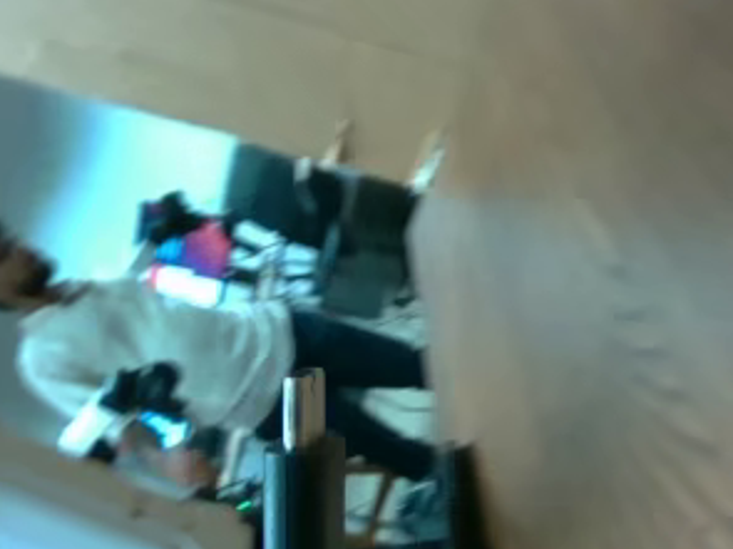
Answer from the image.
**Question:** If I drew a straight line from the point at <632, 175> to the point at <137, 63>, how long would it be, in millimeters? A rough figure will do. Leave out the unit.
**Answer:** 578

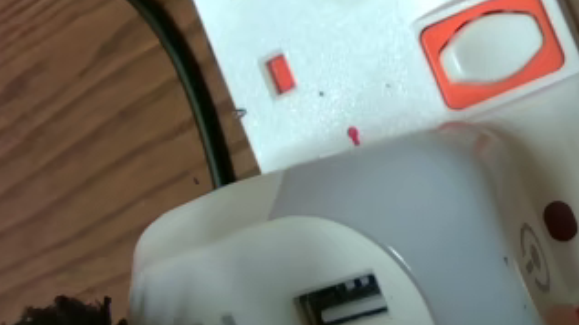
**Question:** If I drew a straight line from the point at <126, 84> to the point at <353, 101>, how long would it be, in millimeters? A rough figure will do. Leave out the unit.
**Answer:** 88

